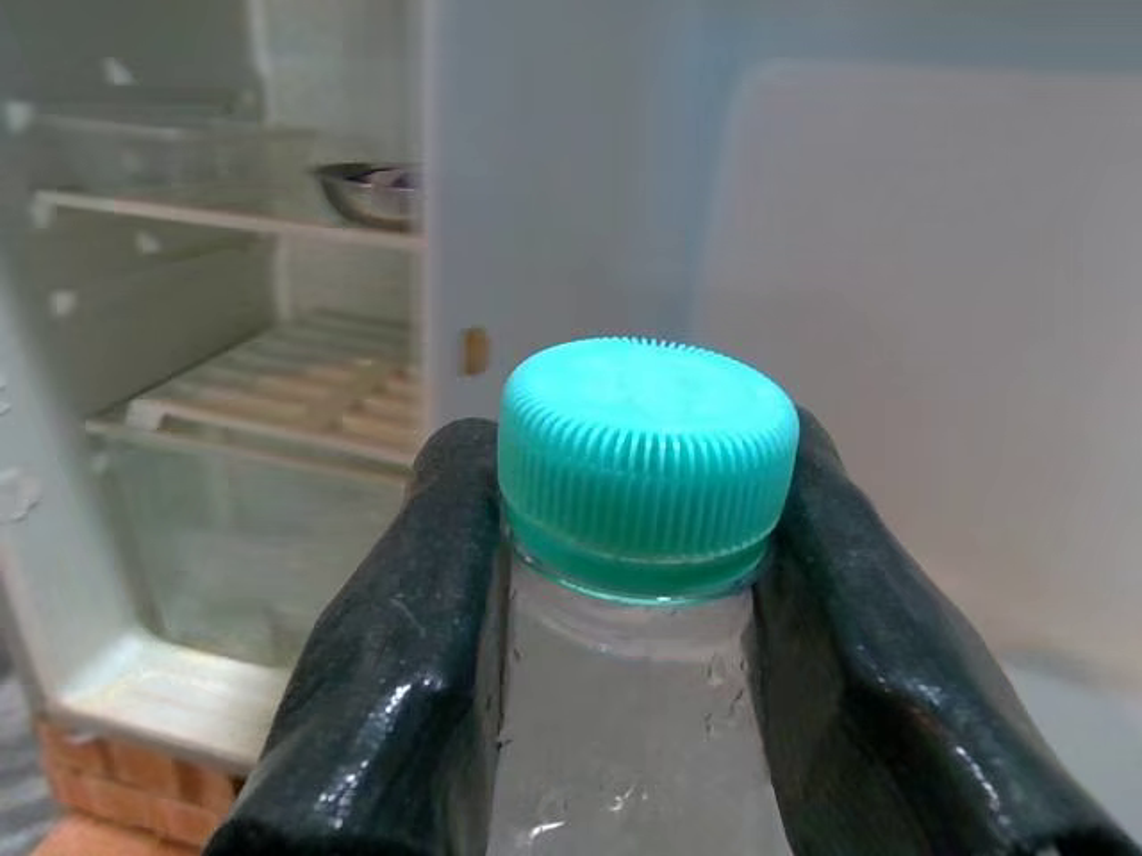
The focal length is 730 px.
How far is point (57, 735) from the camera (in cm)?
64.8
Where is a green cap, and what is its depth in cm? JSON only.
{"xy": [648, 453], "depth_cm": 6.2}
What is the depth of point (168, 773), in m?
0.641
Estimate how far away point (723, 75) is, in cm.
19.1
